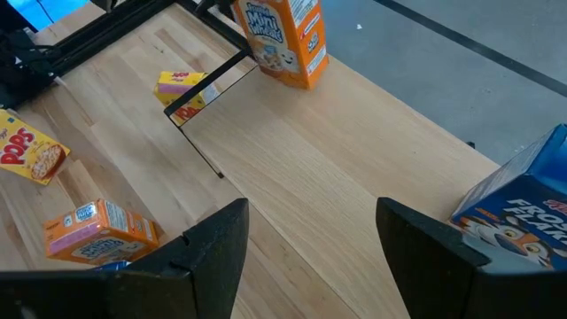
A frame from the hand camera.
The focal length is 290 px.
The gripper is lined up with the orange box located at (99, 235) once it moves 23 centimetres to the left and 14 centimetres down.
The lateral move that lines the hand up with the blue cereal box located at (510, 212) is 13 centimetres to the right.
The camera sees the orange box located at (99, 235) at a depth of 33 centimetres.
